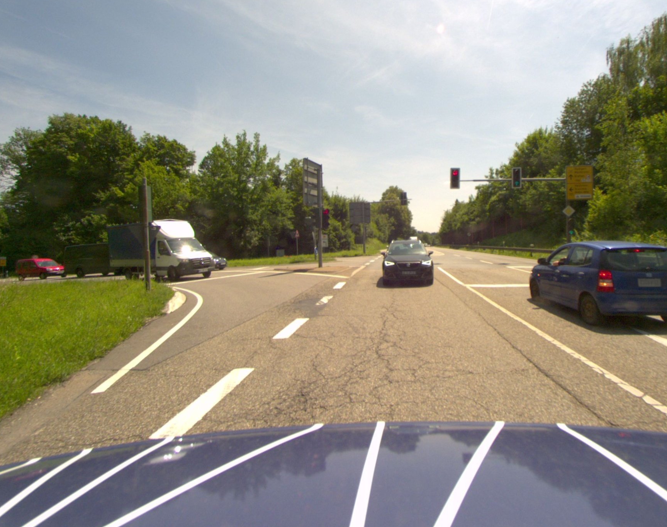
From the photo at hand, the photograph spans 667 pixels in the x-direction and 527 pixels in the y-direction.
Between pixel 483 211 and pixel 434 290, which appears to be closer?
pixel 434 290

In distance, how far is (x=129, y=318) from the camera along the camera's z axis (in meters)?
8.34

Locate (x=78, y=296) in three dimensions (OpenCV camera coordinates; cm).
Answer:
(-974, 124, 1536)

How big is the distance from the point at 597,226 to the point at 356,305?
78.5 feet

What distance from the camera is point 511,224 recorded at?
148 ft

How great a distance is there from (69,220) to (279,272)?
50.3m

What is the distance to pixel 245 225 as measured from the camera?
49297mm

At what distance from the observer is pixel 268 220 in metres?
45.5

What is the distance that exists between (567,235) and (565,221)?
150cm

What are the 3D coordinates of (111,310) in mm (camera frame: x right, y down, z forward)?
(-5739, 1227, 10336)

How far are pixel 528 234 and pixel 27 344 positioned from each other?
40.8 meters

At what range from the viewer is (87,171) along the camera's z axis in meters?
59.9

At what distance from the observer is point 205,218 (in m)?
51.7

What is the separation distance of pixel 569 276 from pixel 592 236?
22596 mm

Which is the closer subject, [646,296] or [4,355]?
[646,296]

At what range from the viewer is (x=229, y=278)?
760 inches

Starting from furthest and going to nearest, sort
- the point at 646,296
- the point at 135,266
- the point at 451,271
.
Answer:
1. the point at 135,266
2. the point at 451,271
3. the point at 646,296

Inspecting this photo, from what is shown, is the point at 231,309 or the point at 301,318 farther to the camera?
the point at 231,309

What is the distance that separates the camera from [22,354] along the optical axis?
6.23m

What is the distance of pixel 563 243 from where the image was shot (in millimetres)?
27118

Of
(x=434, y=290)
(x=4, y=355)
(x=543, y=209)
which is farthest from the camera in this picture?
(x=543, y=209)

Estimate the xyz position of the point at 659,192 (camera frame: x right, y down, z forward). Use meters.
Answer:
(19.73, -4.26, 18.52)

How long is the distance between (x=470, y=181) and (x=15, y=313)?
73.7ft
